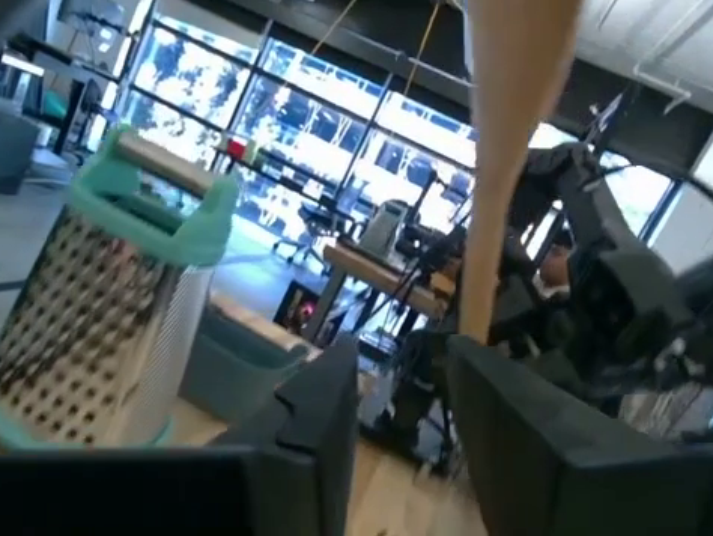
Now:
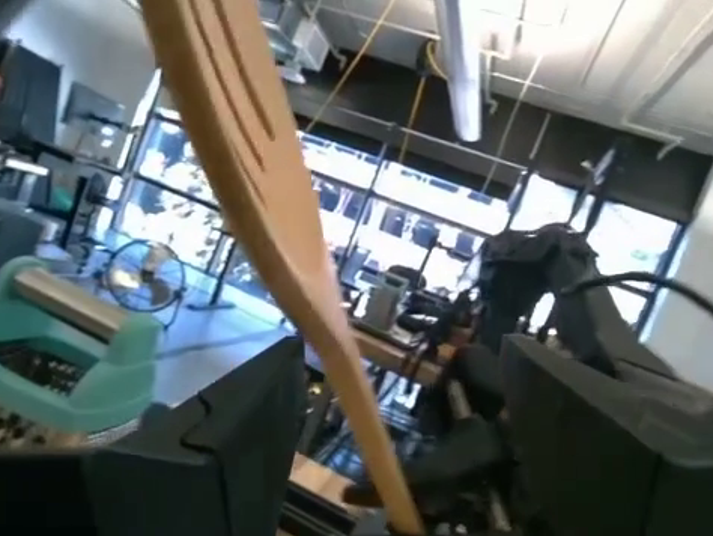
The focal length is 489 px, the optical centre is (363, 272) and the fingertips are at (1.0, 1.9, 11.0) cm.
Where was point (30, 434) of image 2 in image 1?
[142, 263]
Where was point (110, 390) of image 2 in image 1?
[203, 236]
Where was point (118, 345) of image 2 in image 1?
[211, 198]
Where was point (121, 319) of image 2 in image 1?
[210, 180]
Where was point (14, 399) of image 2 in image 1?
[131, 233]
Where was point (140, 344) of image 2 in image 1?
[228, 197]
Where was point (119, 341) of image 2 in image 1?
[212, 194]
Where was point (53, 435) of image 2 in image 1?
[162, 265]
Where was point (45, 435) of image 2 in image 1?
[156, 265]
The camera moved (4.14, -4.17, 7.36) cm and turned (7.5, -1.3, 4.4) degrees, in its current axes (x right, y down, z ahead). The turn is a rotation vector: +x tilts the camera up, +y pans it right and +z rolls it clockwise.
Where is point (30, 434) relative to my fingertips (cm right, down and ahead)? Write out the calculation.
Match in image 1: (142, 263)
Lens distortion: small
With the camera's turn undone = (142, 263) rotated by (-7.5, 1.3, -4.4) degrees = (156, 344)
Parallax in x = 156 − 30 = 126 px
Pixels from centre = 156 − 363 = -207 px
Depth = (focal length × move right − pixels from centre × move ahead) ÷ parallax = (489 × 4.14 − (-207) × 7.36) ÷ 126 = (2024.46 − (-1523.52)) ÷ 126 = 3547.98 ÷ 126 = 28.2 cm
Right of the camera ≈ -19.5 cm
Down from the camera ≈ 9.4 cm
From the fingertips = (right, down, depth) − fingertips = (-19.5, 9.4, 28.2) − (1.0, 1.9, 11.0) = (-20.5, 7.5, 17.2) cm
Between the fingers? no
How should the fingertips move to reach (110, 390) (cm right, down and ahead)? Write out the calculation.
Match in image 1: (203, 236)
Lens distortion: small
With the camera's turn undone = (203, 236) rotated by (-7.5, 1.3, -4.4) degrees = (215, 312)
Parallax in x = 215 − 110 = 105 px
Pixels from centre = 215 − 363 = -148 px
Depth = (focal length × move right − pixels from centre × move ahead) ÷ parallax = (489 × 4.14 − (-148) × 7.36) ÷ 105 = (2024.46 − (-1089.28)) ÷ 105 = 3113.74 ÷ 105 = 29.7 cm
Right of the camera = (x − centre x) × depth ÷ focal length = (110 − 363) × 29.7 ÷ 489 = -15.4 cm
Down from the camera = (y − centre y) × depth ÷ focal length = (390 − 272) × 29.7 ÷ 489 = 7.2 cm
From the fingertips = (right, down, depth) − fingertips = (-15.4, 7.2, 29.7) − (1.0, 1.9, 11.0) = (-16.4, 5.3, 18.7) cm
Between the fingers? no
